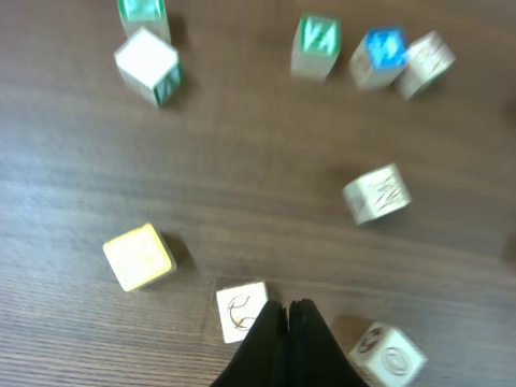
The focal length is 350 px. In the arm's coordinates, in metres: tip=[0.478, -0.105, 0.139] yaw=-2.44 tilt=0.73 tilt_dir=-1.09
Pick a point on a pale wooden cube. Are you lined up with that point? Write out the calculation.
Pale wooden cube: at (242, 300)
Where the gripper would land if it went straight down: (250, 299)
Gap right in the picture ≈ -0.004 m
Gap up in the picture ≈ 0.000 m
Picture right, in the arm's axes = (cos(yaw), sin(yaw)) = (cos(-2.44), sin(-2.44)) = (-0.764, -0.645)
Picture up, in the arm's axes = (-sin(yaw), cos(yaw)) = (0.645, -0.764)
Move = gap right × picture right + gap up × picture up = -0.004 × (-0.764, -0.645) + 0.000 × (0.645, -0.764) = (0.003, 0.003) m
Goal = tip + move = (0.478, -0.105) + (0.003, 0.003) = (0.481, -0.102) m
Length of the move = √(0.003² + 0.003²) = 0.004 m
Lined up (within 0.02 m)? 0.004 < 0.02, so yes
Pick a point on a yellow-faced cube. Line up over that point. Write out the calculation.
Yellow-faced cube: at (139, 257)
Where the gripper would land if it went straight down: (250, 299)
Gap right in the picture ≈ -0.065 m
Gap up in the picture ≈ 0.024 m
Picture right, in the arm's axes = (cos(yaw), sin(yaw)) = (cos(-2.44), sin(-2.44)) = (-0.764, -0.645)
Picture up, in the arm's axes = (-sin(yaw), cos(yaw)) = (0.645, -0.764)
Move = gap right × picture right + gap up × picture up = -0.065 × (-0.764, -0.645) + 0.024 × (0.645, -0.764) = (0.065, 0.024) m
Goal = tip + move = (0.478, -0.105) + (0.065, 0.024) = (0.543, -0.081) m
Length of the move = √(0.065² + 0.024²) = 0.069 m
Lined up to begin with (within 0.02 m)? 0.069 ≥ 0.02, so no
